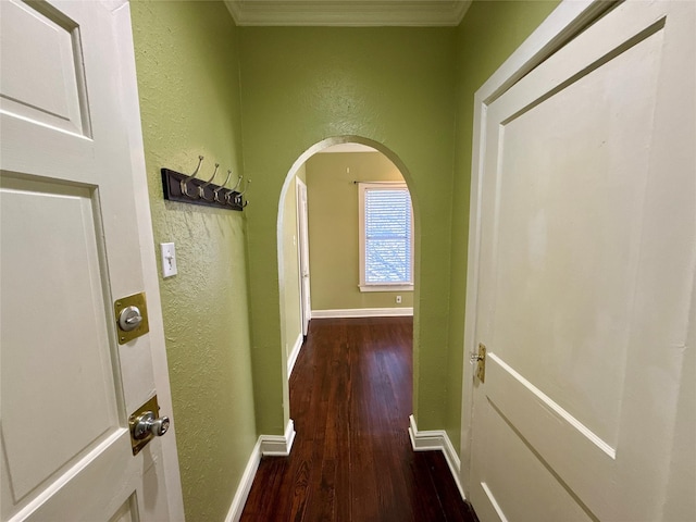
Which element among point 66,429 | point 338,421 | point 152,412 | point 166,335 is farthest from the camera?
point 338,421

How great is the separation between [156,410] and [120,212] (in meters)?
0.52

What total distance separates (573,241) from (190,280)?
1.26 m

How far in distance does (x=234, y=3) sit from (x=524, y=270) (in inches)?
73.3

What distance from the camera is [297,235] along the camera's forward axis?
353 cm

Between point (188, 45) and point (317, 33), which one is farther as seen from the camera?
point (317, 33)

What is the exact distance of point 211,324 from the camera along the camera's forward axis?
3.98ft

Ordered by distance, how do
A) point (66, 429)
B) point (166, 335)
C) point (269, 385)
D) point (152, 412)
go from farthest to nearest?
point (269, 385) > point (166, 335) > point (152, 412) > point (66, 429)

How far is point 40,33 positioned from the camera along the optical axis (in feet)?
1.58

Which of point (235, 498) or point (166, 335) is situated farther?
point (235, 498)

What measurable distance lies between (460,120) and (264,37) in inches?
46.3

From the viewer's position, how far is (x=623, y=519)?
64 cm

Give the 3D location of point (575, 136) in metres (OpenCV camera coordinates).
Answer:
(0.63, -0.34, 0.77)

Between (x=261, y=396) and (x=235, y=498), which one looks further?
(x=261, y=396)

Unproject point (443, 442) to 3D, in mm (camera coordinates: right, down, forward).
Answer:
(626, 1190, 1837)

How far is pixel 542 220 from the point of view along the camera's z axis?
3.00 feet

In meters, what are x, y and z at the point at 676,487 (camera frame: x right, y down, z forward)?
(0.62, 0.43, 0.53)

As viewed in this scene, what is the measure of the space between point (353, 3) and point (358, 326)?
11.8 ft

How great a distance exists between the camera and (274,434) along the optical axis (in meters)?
1.83

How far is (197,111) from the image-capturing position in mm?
1119

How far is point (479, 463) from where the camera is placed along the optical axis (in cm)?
136

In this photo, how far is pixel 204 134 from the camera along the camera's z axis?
1.19 meters

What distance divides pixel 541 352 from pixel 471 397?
0.63 m
